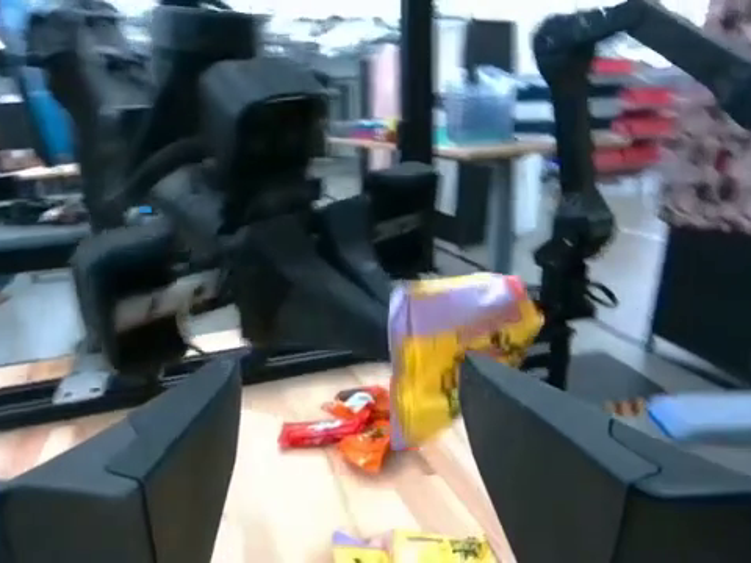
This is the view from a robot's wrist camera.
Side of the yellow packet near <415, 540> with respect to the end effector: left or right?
right
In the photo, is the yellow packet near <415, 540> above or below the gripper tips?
Below
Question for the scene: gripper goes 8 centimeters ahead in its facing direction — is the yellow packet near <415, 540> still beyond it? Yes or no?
Yes
